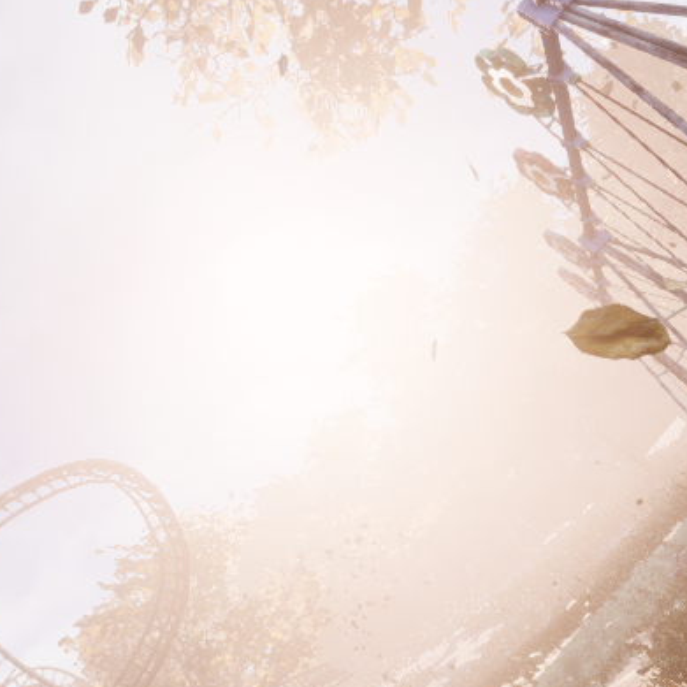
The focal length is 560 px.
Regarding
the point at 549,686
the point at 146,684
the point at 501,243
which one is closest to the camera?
the point at 549,686

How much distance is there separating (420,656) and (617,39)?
65080mm

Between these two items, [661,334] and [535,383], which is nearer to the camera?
[661,334]

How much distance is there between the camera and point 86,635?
35.1 m

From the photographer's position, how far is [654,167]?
51.4 meters

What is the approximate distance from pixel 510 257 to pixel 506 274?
3.57m

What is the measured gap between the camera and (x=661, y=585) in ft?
64.9

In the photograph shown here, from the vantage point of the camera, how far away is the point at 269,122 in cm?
2370

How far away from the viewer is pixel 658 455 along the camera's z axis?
7421 cm

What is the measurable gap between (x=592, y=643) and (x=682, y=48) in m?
19.5

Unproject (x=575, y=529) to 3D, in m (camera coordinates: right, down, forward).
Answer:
(26.45, 21.27, 67.47)

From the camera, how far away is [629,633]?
18.5m

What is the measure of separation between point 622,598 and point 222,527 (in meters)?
30.2

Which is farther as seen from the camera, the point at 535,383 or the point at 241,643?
the point at 535,383

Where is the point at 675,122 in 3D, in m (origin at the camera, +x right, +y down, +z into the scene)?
(2.58, -1.74, 4.49)

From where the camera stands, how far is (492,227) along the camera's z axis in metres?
75.8

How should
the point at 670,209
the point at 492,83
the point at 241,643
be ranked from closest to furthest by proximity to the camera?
the point at 492,83
the point at 241,643
the point at 670,209

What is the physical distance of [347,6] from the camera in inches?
771

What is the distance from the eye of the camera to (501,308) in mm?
68761

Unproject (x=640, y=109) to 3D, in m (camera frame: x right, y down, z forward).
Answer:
(25.31, -20.15, 49.00)

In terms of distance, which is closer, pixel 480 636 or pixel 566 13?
pixel 566 13

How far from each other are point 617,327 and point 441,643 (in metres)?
63.2

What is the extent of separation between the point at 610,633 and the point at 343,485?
52402 millimetres
